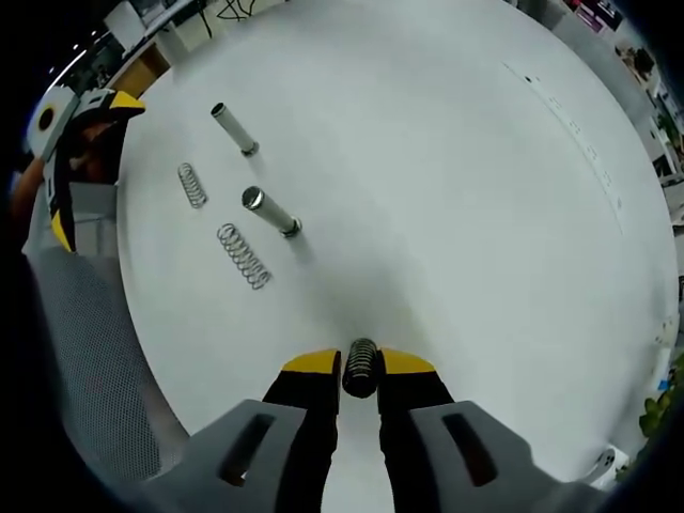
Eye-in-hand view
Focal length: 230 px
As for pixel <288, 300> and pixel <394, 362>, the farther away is pixel <288, 300>.
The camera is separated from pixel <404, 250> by 15 centimeters.
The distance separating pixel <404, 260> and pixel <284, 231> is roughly 8 centimeters.
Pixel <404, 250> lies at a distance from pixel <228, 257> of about 13 centimeters.
